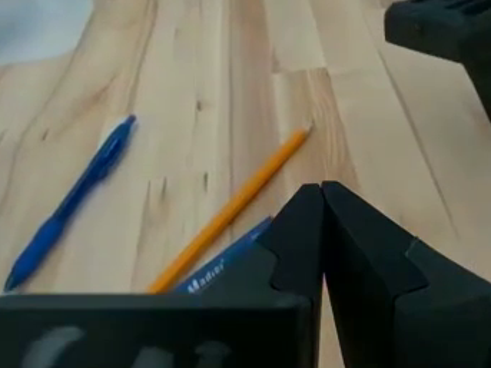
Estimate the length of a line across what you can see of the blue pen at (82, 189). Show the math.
Physical size ≈ 13.6 cm
Edge pixels: (7, 289), (135, 119)
Apparent size = √((135 − 7)² + (289 − 119)²) = 213 px
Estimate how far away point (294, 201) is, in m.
0.094
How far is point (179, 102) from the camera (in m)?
0.358
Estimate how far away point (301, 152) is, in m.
0.303
